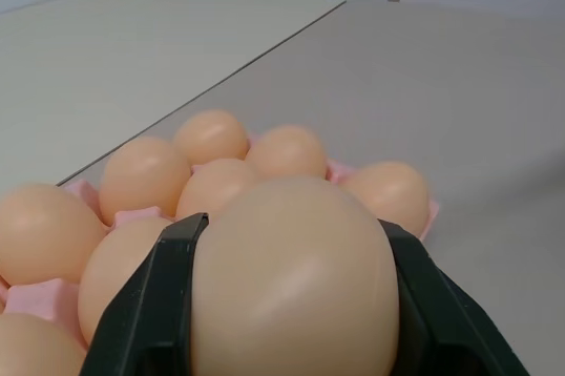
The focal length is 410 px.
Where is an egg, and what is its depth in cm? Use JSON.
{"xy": [292, 306], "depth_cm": 6.1}
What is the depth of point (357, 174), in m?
0.176
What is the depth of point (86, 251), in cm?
14.1
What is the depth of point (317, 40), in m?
0.454
